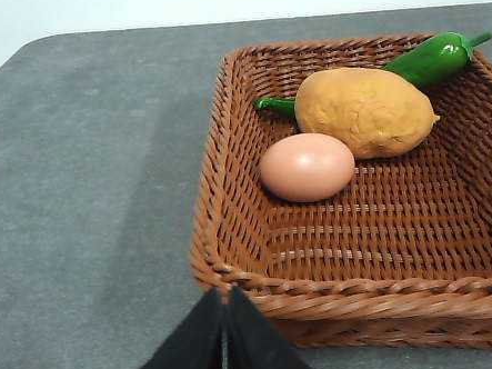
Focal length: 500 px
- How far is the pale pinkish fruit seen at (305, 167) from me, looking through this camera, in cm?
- 30.5 cm.
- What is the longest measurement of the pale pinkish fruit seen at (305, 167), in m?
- 0.060 m.
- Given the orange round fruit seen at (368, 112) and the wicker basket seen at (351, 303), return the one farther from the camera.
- The orange round fruit.
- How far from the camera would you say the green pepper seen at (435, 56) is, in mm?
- 367 mm.
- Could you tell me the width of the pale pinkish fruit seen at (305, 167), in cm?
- 4.3 cm.
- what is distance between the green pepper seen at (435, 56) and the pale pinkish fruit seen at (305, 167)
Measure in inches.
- 5.8 in.
